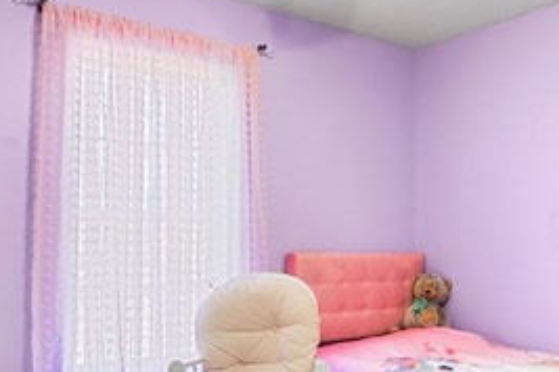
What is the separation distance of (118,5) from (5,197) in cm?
111

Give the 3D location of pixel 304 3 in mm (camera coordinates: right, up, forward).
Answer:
(164, 1038, 3653)

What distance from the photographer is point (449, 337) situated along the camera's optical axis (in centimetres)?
362

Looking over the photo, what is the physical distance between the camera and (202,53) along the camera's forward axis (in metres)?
3.44

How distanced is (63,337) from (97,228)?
1.75 feet

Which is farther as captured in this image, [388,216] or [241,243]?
[388,216]

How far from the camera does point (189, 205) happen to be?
10.9ft

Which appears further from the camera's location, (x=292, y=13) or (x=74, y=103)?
(x=292, y=13)

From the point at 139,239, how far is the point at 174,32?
110 cm

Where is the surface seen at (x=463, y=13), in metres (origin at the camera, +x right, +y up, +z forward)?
(1.12, 1.02, 3.69)

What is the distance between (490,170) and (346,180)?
92 centimetres

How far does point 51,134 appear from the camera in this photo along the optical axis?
3.05 m

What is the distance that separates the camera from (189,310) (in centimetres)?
329

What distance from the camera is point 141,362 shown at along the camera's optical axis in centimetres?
313

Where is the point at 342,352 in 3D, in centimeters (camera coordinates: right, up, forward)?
(37, -95, 344)

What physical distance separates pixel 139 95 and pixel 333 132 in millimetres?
1287

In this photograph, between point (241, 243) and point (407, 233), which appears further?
point (407, 233)

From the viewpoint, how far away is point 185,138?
3358 mm

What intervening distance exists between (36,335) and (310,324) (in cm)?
126

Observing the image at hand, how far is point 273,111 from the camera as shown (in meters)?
3.74

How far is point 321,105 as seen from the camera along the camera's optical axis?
3.94m
